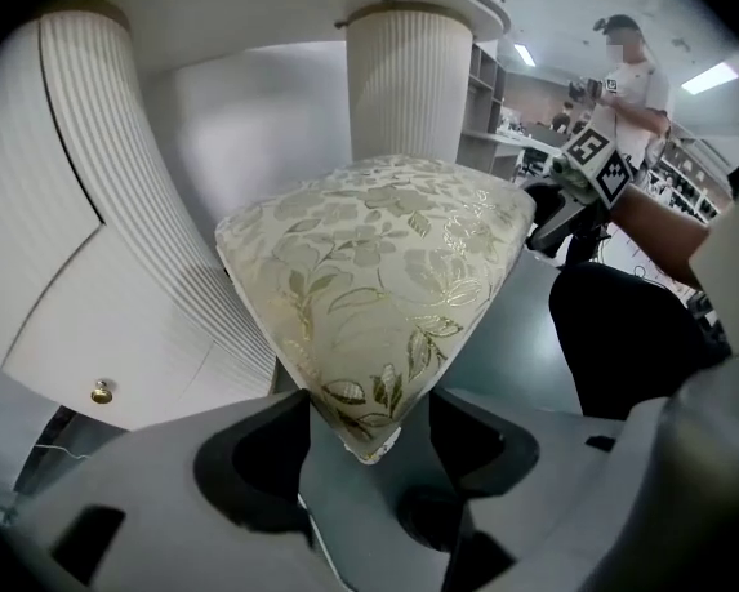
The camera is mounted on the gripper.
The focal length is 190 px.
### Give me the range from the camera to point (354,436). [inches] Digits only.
3.0

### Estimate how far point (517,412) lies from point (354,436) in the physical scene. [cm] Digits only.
6.7

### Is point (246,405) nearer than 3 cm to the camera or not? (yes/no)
no

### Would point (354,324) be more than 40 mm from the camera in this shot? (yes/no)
yes

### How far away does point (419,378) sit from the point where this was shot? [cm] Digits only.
8.3

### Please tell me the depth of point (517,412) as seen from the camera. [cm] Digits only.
5.5

